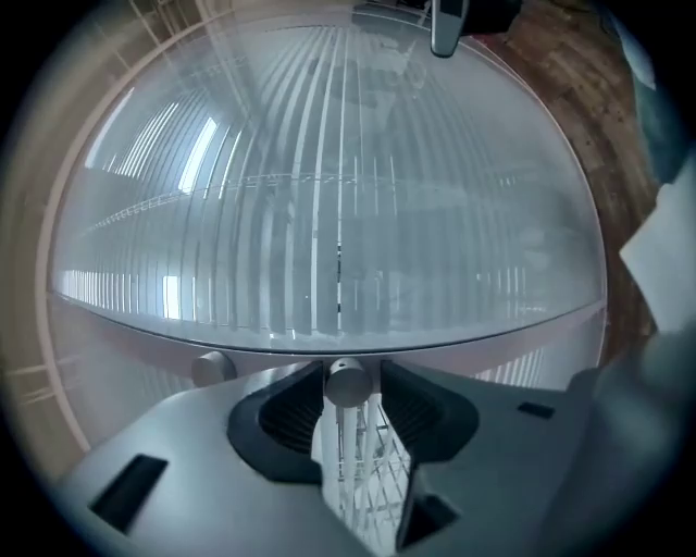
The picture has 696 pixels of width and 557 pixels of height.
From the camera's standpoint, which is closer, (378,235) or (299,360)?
(299,360)

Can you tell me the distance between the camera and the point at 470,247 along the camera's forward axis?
15.0 cm

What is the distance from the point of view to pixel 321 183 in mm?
141

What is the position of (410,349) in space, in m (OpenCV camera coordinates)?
(0.044, 0.052, 0.110)

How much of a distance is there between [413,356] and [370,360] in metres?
0.033

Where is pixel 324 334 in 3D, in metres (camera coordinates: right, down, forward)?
(-0.019, 0.042, 0.120)

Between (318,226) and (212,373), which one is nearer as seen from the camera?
(212,373)

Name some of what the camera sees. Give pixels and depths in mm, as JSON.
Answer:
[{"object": "small round knob", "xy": [346, 381], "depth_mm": 91}]

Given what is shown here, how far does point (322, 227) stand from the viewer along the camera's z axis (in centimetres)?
14.0

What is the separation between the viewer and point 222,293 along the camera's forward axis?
12.0 centimetres

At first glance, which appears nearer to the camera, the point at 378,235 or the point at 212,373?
the point at 212,373

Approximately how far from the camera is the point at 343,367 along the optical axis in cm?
9.4

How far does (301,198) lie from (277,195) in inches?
0.92

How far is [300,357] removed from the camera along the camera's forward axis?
0.338 feet

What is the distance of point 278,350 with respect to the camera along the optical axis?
10.6 centimetres

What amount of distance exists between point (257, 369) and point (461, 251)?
212mm

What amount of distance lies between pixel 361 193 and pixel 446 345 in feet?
0.503

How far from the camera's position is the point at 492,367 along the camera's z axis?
0.111 meters
